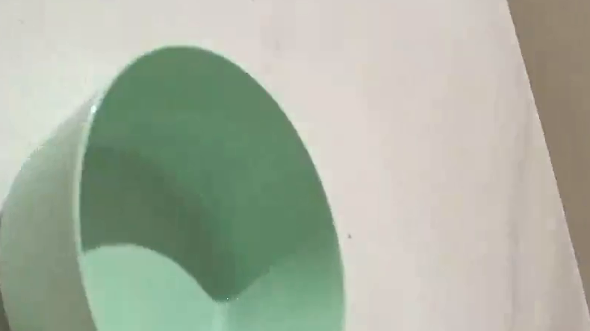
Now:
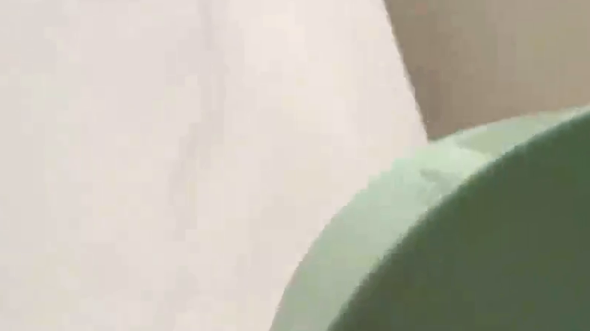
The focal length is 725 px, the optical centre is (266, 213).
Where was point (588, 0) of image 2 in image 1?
out of view
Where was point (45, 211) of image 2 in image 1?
out of view
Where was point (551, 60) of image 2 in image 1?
out of view
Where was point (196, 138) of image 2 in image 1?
out of view
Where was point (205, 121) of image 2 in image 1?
out of view
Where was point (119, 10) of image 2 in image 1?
out of view
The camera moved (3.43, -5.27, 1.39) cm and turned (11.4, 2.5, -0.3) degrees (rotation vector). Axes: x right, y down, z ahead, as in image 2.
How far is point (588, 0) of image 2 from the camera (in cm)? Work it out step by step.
Same point in image 1: out of view, so can't triangulate
Depth ~ 95.8 cm
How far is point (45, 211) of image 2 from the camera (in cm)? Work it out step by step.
Same point in image 1: out of view, so can't triangulate
Depth ~ 29.1 cm
